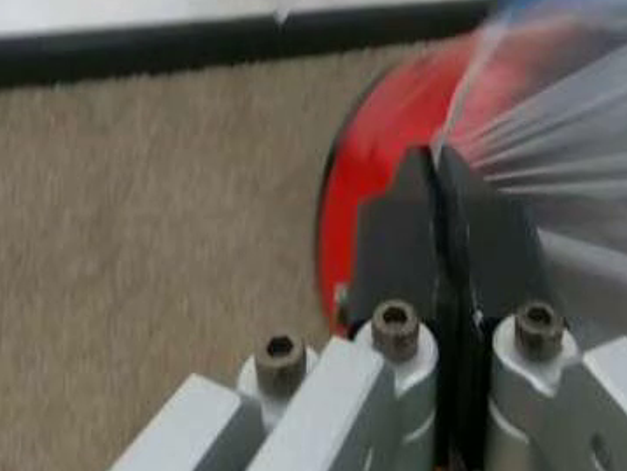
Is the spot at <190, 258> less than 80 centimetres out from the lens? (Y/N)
Y
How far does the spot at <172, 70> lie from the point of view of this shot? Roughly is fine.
54 centimetres
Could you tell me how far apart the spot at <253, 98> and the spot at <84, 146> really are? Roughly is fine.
15 centimetres
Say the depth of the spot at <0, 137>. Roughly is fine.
49 centimetres
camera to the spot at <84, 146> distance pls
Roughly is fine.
51 centimetres
